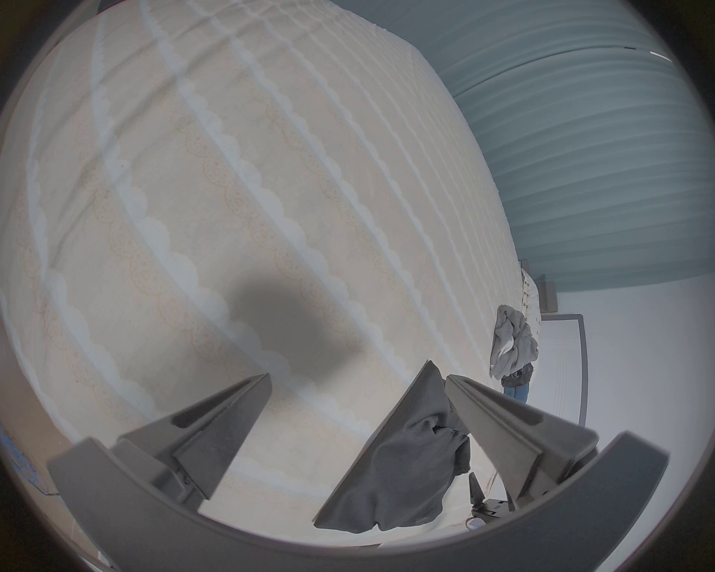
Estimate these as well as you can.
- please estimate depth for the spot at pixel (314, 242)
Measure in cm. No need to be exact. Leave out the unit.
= 15
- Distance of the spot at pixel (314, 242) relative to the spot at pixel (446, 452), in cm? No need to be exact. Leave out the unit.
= 38
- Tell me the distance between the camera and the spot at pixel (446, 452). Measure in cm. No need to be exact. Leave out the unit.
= 25
